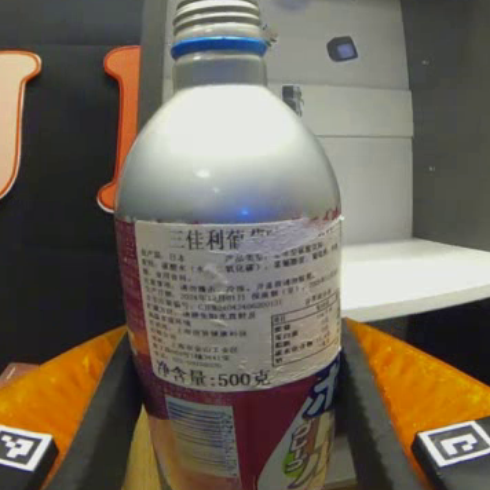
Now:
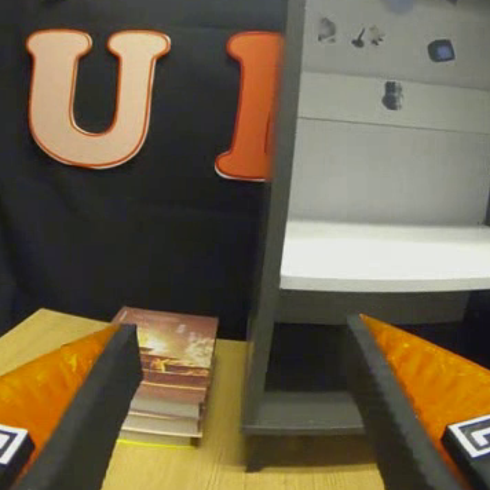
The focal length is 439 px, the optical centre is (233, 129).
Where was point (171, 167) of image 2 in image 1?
[48, 203]
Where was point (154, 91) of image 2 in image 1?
[25, 118]
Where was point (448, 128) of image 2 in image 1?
[357, 133]
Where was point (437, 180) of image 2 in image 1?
[351, 193]
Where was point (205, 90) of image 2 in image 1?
[81, 113]
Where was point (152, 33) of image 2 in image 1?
[21, 53]
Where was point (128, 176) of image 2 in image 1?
[3, 217]
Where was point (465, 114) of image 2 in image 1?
[376, 117]
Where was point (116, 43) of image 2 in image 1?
out of view
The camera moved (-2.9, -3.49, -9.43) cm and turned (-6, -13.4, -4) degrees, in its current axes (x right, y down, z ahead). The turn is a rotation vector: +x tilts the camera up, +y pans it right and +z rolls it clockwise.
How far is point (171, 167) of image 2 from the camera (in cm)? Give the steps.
Same point in image 1: (48, 203)
Lens distortion: too large to triangulate
Depth by eye ~ 82.4 cm
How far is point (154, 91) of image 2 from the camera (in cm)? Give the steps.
Same point in image 1: (25, 118)
Lens distortion: too large to triangulate
Depth by eye ~ 83.7 cm
